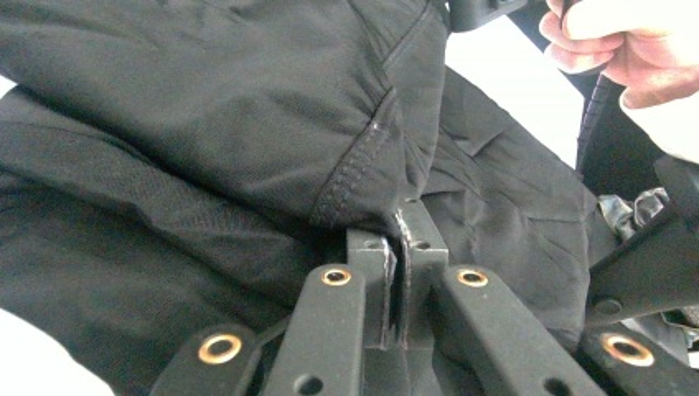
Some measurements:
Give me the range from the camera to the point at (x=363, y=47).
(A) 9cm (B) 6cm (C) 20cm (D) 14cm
(D)
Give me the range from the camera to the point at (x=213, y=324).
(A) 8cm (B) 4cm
(A)
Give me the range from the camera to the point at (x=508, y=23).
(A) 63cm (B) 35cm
(B)
